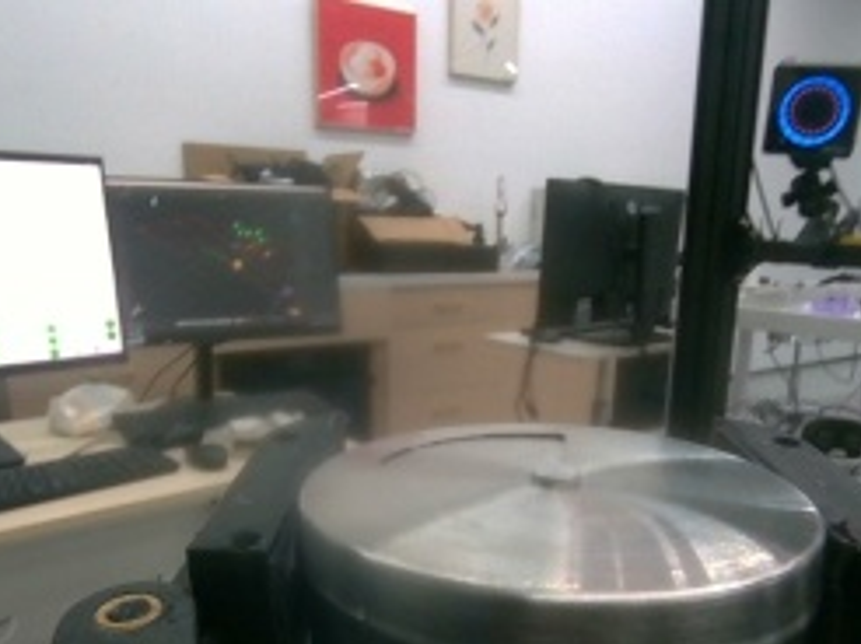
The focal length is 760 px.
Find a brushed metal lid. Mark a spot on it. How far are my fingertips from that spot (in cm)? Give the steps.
Where the fingertips would meet: at (514, 473), depth ≈ 11.4 cm
Brushed metal lid: at (565, 568), depth ≈ 6.8 cm
Ahead = object depth − fingertip depth = 6.8 − 11.4 = -4.6 cm
Right of the fingertips ≈ 0.1 cm
Down from the fingertips ≈ 0.6 cm
Total distance = √(ahead² + right² + down²) = √((-4.6)² + 0.1² + 0.6²) = 4.6 cm
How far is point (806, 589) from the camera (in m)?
0.071
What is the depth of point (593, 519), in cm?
7.7
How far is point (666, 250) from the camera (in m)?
1.977
